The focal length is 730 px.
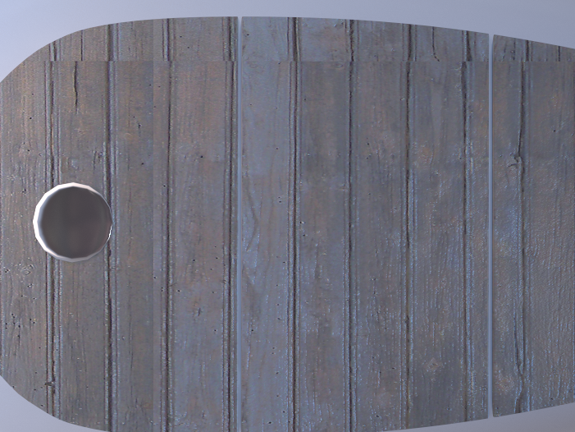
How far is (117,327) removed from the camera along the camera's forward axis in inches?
43.7

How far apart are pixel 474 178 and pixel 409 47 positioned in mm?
227

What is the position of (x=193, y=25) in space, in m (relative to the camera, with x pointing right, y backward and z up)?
(-0.15, -1.14, 0.29)

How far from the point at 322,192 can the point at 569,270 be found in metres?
0.40

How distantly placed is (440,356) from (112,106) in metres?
0.64

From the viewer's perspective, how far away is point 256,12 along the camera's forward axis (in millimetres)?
1139

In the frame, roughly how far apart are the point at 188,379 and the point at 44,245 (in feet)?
1.00

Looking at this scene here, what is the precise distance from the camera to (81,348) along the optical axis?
111 cm

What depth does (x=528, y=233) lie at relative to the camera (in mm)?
1153

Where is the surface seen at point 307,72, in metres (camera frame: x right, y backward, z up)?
(0.03, -1.14, 0.22)

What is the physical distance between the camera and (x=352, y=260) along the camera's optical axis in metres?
1.14

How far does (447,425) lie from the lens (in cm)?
113

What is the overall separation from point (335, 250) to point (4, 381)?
55cm

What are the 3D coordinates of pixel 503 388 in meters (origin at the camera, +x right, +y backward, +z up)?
(0.33, -1.14, -0.27)

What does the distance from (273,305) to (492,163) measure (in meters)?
0.41

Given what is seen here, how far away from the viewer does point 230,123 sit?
1.13m

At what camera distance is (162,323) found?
1116 mm

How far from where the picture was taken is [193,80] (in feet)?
3.71
